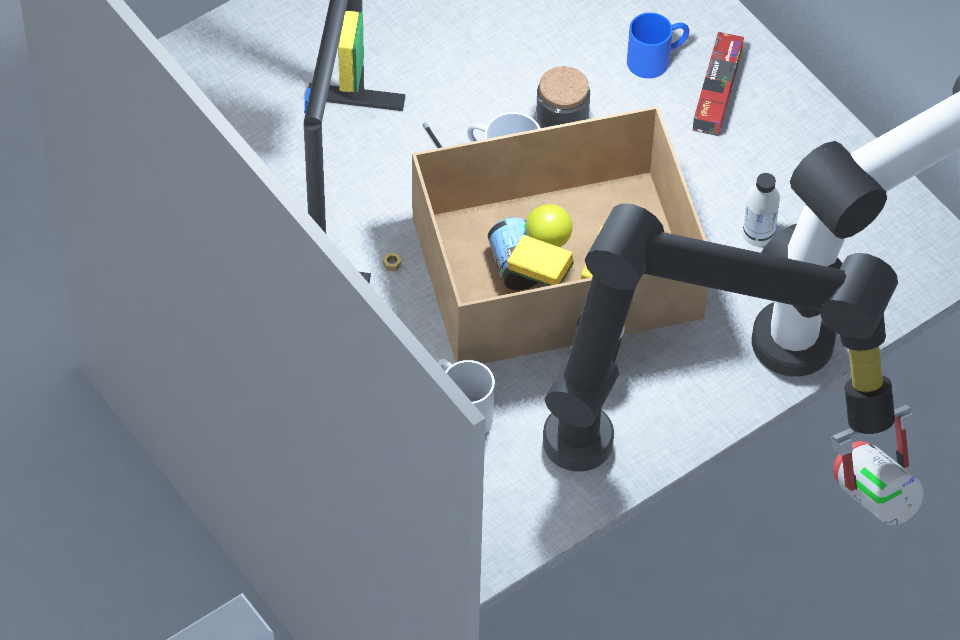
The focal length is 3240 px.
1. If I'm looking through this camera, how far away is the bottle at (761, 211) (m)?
roughly 5.10 metres
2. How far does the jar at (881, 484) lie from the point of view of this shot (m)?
roughly 4.61 metres
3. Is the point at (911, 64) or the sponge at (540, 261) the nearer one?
the sponge at (540, 261)
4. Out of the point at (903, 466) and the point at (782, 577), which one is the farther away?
the point at (782, 577)
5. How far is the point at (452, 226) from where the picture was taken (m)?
roughly 5.19 metres
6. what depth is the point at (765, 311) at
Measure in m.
roughly 5.06 metres
